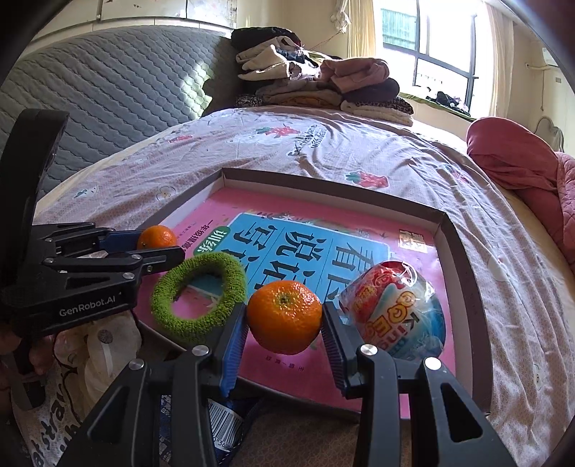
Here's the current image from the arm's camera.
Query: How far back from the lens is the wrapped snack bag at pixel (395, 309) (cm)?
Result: 9.6 centimetres
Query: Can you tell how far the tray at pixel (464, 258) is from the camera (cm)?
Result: 15.5 centimetres
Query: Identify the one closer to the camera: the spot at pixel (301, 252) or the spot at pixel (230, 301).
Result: the spot at pixel (230, 301)
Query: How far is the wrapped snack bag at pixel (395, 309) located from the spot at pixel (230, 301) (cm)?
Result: 9.5 centimetres
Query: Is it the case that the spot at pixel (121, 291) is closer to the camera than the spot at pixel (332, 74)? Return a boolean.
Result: true
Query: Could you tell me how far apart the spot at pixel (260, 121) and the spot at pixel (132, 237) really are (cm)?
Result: 57.3 centimetres
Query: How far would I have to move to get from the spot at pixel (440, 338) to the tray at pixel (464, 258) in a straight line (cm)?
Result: 11.6 centimetres
